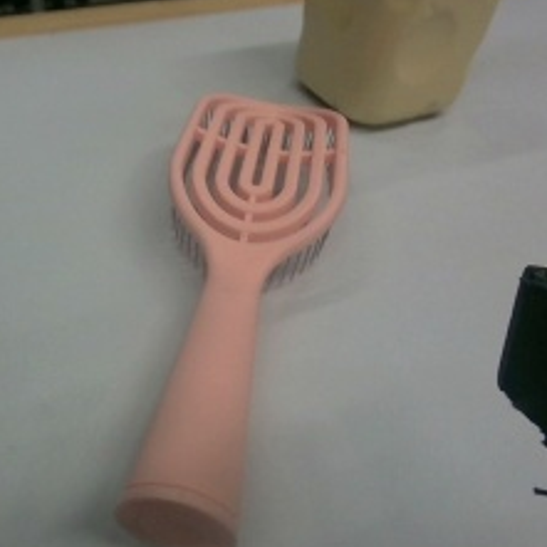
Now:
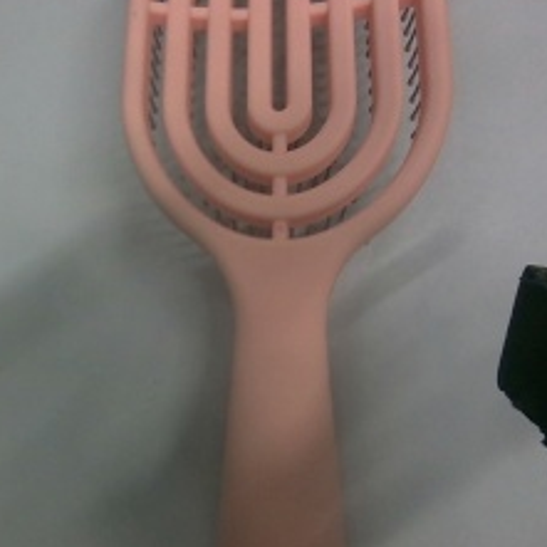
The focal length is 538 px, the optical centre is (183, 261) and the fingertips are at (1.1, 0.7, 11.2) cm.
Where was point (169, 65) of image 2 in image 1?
[200, 155]
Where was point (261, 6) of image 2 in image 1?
[254, 146]
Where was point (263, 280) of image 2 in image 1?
[228, 261]
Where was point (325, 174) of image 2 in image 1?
[274, 217]
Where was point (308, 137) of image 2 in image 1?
[268, 199]
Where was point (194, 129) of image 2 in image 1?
[207, 185]
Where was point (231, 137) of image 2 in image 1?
[227, 191]
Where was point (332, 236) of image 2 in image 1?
[273, 247]
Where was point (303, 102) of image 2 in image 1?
[268, 184]
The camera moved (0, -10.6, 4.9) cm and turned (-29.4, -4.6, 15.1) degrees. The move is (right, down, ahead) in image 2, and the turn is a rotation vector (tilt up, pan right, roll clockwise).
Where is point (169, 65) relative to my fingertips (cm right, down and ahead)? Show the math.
Same point in image 1: (200, 155)
Lens distortion: small
Without the rotation = (200, 155) rotated by (29.4, 4.6, -15.1) degrees = (174, -205)
Disparity in y = -205 − 65 = -270 px
Pixels from centre = -205 − 261 = -466 px
Depth = (focal length × move down − pixels from centre × move ahead) / disparity = (538 × (-10.6) − (-466) × 4.9) / (-270) = (-5702.8 − (-2283.4)) / (-270) = -3419.4 / (-270) = 12.7 cm
Right of the camera = (x − centre x) × depth / focal length = (169 − 183) × 12.7 / 538 = -0.3 cm
Down from the camera = (y − centre y) × depth / focal length = (65 − 261) × 12.7 / 538 = -4.6 cm
Offset = (right, down, depth) − fingertips = (-0.3, -4.6, 12.7) − (1.1, 0.7, 11.2) = (-1.4, -5.3, 1.5) cm
Between the fingers? no
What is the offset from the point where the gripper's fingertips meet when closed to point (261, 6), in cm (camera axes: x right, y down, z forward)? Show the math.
Same point in image 1: (254, 146)
Lens distortion: small
Without the rotation = (254, 146) rotated by (29.4, 4.6, -15.1) degrees = (240, -245)
Disparity in y = -245 − 6 = -251 px
Pixels from centre = -245 − 261 = -506 px
Depth = (focal length × move down − pixels from centre × move ahead) / disparity = (538 × (-10.6) − (-506) × 4.9) / (-251) = (-5702.8 − (-2479.4)) / (-251) = -3223.4 / (-251) = 12.8 cm
Right of the camera = (x − centre x) × depth / focal length = (261 − 183) × 12.8 / 538 = 1.9 cm
Down from the camera = (y − centre y) × depth / focal length = (6 − 261) × 12.8 / 538 = -6.1 cm
Offset = (right, down, depth) − fingertips = (1.9, -6.1, 12.8) − (1.1, 0.7, 11.2) = (0.8, -6.8, 1.6) cm
Between the fingers? no
